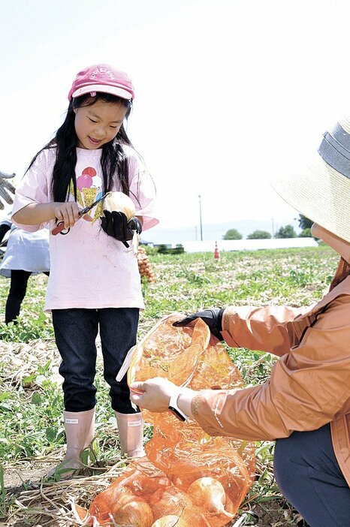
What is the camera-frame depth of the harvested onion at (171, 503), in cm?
182.5
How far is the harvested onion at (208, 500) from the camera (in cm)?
184.1
